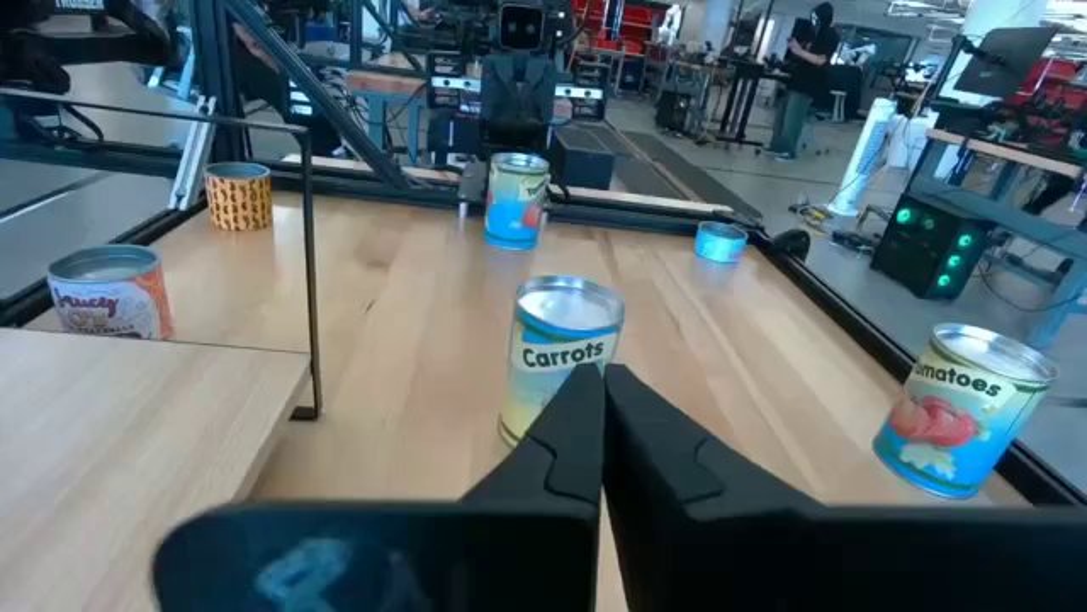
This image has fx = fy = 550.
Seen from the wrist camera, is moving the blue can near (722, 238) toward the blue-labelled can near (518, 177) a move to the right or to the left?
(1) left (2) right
(1) left
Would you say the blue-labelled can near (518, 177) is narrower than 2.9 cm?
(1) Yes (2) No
(2) No
